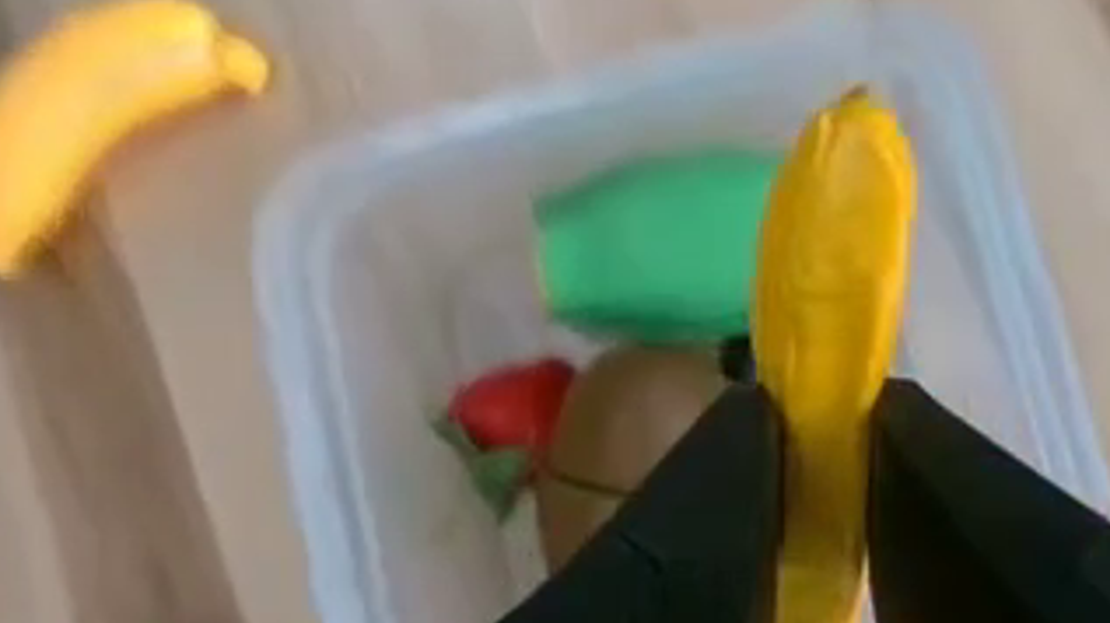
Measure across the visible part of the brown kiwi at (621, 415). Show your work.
Physical size ≈ 4.9 cm
Edge pixels: (540, 507), (680, 350)
Size in the image = √((680 - 540)² + (507 - 350)²) = 210 px
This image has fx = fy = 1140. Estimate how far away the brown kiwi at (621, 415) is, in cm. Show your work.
Distance from the camera = focal length · physical size / size in the image = 1140 · 4.9 / 210 = 26.6 cm
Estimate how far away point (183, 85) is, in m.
0.318
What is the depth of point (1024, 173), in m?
0.315
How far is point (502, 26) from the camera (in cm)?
33.0
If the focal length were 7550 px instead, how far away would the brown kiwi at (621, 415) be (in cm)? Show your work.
Distance from the camera = focal length · physical size / size in the image = 7550 · 4.9 / 210 = 176.2 cm
